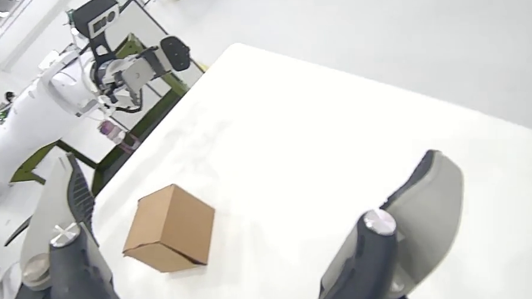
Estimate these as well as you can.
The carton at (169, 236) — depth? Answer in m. Around 0.338 m
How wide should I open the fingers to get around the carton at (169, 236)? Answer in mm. Around 110 mm
